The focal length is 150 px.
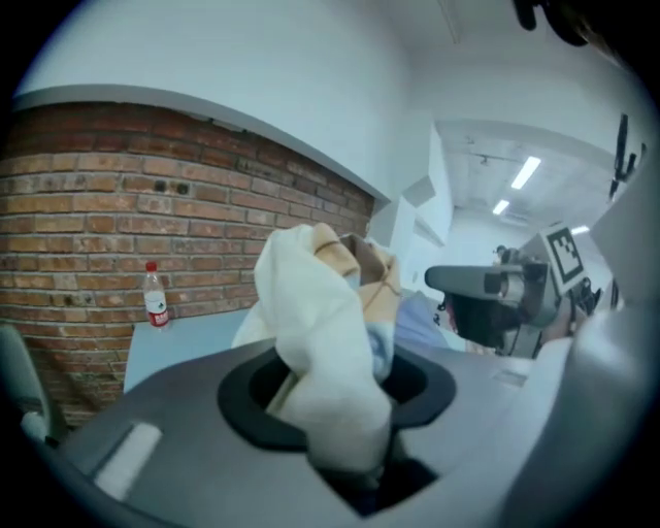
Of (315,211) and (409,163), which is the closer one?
(315,211)

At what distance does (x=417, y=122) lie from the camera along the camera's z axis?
31.79 inches

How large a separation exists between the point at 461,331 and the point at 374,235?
0.990m

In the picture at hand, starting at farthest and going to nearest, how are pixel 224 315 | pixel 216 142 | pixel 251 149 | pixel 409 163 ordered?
pixel 409 163, pixel 224 315, pixel 251 149, pixel 216 142

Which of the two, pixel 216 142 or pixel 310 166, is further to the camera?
pixel 310 166

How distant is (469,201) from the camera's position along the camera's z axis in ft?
12.053

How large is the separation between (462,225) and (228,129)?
230.49 inches

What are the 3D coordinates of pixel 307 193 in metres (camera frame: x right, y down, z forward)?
(-0.108, -0.295, 0.681)

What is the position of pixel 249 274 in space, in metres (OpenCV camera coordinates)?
(-0.333, 0.070, 0.585)

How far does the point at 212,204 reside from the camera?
0.425 m

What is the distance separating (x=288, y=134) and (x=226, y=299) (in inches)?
24.89

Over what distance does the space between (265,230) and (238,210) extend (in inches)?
5.12

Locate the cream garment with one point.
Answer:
[327, 357]

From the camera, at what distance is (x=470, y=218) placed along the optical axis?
3.874 m

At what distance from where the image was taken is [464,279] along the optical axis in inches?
5.21

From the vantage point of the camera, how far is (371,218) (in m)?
1.111

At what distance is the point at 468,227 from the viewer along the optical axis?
3.931 meters

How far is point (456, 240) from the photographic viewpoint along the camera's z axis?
13.762ft
